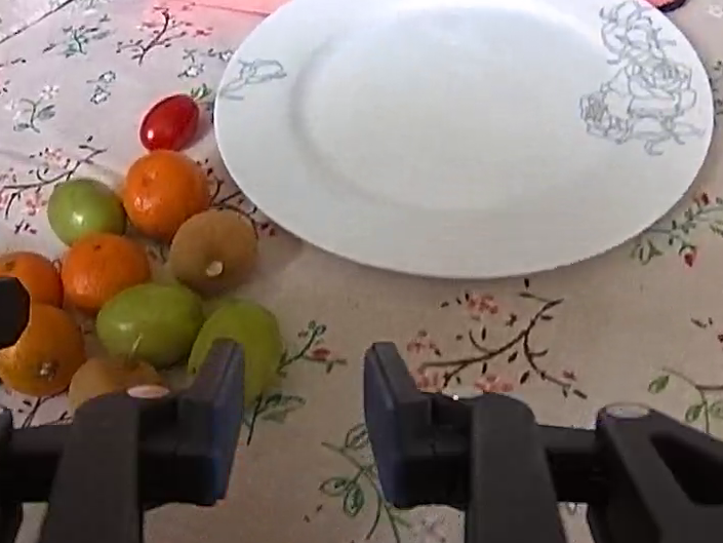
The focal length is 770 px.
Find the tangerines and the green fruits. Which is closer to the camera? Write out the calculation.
Tangerines: at (163, 193), depth ≈ 27.2 cm
Green fruits: at (148, 321), depth ≈ 23.3 cm
Compare the depths: 23.3 < 27.2
Answer: green fruits
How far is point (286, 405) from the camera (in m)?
0.227
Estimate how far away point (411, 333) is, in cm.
23.7
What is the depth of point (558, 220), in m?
0.249
